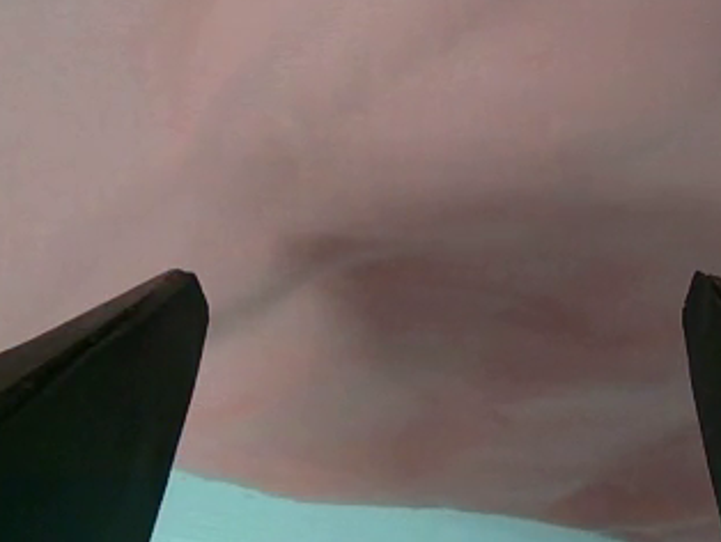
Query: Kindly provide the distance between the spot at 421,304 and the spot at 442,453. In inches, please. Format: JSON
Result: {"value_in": 1.5}
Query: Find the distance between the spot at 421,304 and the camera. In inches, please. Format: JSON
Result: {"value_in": 7.8}
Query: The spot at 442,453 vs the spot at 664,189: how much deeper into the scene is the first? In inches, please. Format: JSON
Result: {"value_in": 1.7}
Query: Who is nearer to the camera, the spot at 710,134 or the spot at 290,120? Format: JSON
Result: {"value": "spot at 710,134"}
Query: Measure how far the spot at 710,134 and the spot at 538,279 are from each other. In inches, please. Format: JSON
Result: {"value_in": 1.8}
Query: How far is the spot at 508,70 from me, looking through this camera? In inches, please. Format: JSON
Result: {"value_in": 6.7}
